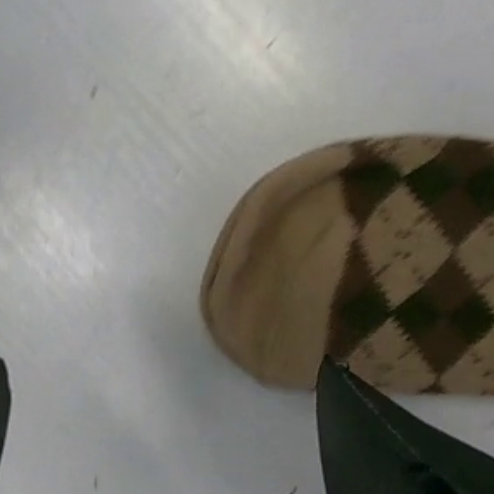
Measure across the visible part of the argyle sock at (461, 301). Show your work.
Physical size: about 7.7 cm
Edge pixels: (460, 393), (464, 139)
Apparent size = sqrt((464 - 460)^2 + (393 - 139)^2) = 254 px
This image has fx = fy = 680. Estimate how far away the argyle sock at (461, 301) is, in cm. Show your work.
Distance = focal length * physical size / apparent size = 680 * 7.7 / 254 = 20.6 cm
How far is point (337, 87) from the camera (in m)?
0.205
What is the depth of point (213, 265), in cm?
21.4
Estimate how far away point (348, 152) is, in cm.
20.3
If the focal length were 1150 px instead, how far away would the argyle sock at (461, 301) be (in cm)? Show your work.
Distance = focal length * physical size / apparent size = 1150 * 7.7 / 254 = 34.9 cm
